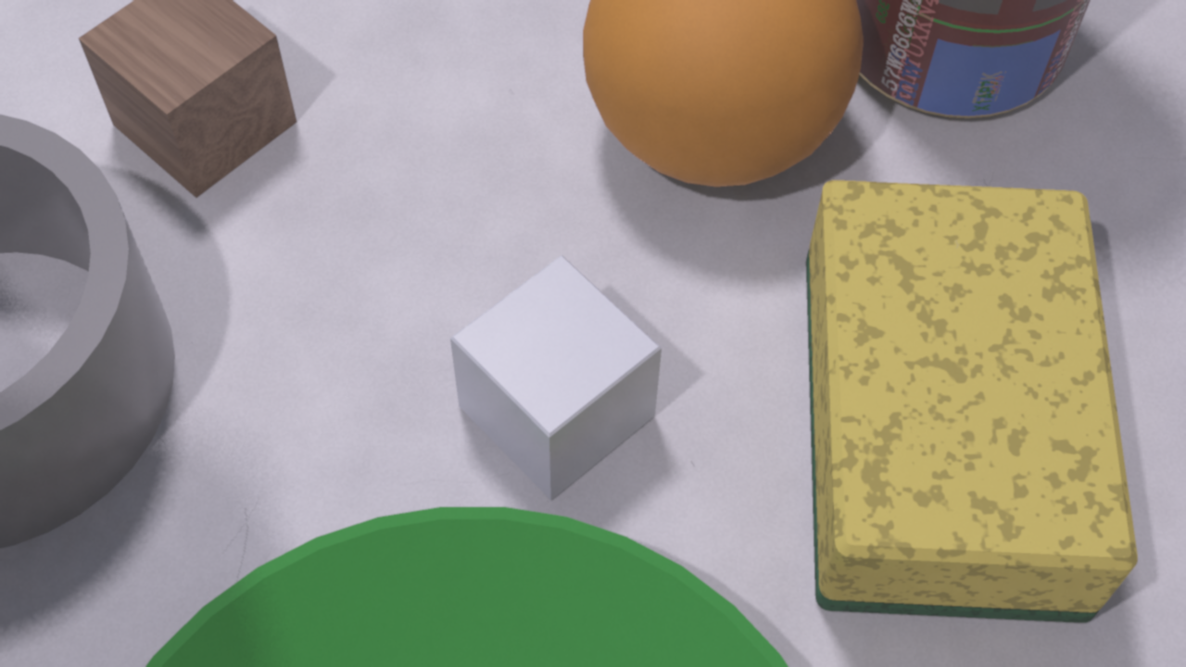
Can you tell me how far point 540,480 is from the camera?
370mm

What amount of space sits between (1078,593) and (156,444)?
21.7 centimetres

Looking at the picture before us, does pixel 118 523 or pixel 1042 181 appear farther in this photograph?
pixel 1042 181

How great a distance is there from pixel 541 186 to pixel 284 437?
9.7cm

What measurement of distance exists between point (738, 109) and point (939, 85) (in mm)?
74

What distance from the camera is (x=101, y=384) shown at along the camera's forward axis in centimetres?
34.7

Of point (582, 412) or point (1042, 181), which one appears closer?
point (582, 412)

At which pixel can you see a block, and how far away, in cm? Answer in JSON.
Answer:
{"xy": [191, 84], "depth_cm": 39.2}

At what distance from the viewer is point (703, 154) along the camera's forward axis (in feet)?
1.263

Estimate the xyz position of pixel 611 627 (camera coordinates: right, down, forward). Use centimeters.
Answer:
(0.4, 6.4, 34.3)

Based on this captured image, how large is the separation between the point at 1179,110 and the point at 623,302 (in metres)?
0.168

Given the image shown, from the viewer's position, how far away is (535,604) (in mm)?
346

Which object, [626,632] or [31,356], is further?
[31,356]

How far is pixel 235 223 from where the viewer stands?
413 millimetres

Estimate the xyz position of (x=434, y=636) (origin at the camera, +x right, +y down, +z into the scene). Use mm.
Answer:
(-35, 67, 347)

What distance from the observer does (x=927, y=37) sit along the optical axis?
0.407 m

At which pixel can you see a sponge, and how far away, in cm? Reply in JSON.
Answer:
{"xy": [962, 406], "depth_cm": 34.9}

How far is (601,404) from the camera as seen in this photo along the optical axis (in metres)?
0.354

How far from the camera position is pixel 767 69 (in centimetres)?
37.1
